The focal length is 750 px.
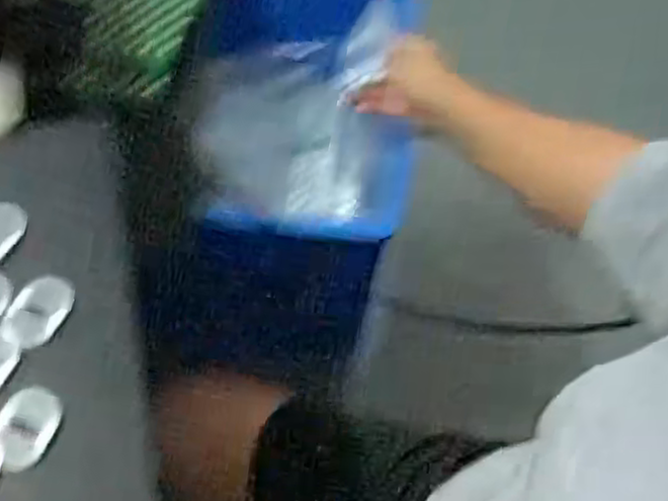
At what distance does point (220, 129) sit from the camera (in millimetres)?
867

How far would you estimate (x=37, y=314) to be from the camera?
14.06 inches

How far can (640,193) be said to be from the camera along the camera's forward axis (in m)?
0.423

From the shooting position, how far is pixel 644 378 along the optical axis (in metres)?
0.338

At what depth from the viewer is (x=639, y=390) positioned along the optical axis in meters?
0.335

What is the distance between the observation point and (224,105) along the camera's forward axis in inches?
33.56

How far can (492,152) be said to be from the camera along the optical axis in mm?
575

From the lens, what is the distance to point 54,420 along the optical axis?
328 millimetres

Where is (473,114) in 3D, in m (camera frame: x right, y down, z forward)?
(0.101, -0.101, 0.584)

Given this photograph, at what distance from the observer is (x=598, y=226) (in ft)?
1.537
